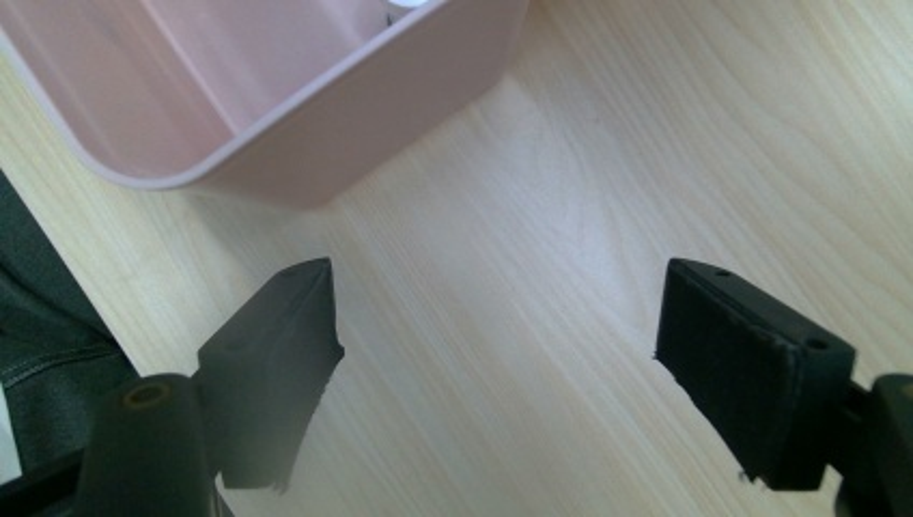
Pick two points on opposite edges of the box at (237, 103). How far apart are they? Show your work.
Physical span ≈ 16.1 cm
Edges: (44, 103), (464, 103)
Span in pixels = 464 - 44 = 420 px
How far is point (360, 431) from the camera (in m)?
0.253
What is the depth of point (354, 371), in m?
0.252
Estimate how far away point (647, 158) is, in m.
0.249
